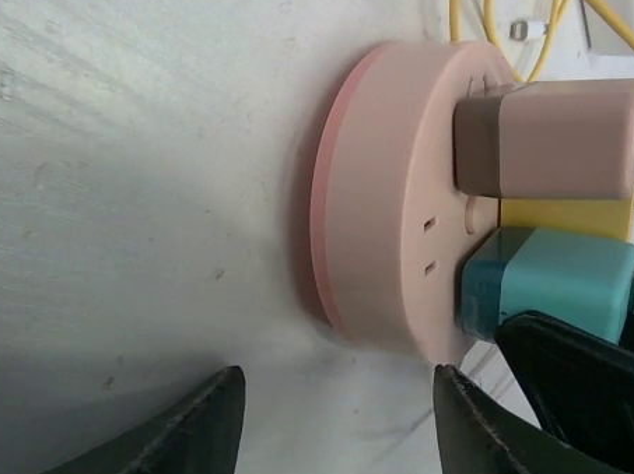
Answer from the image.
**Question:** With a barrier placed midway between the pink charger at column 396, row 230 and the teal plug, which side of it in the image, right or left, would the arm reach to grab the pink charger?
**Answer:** Left

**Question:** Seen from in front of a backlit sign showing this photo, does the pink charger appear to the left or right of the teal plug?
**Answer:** Left

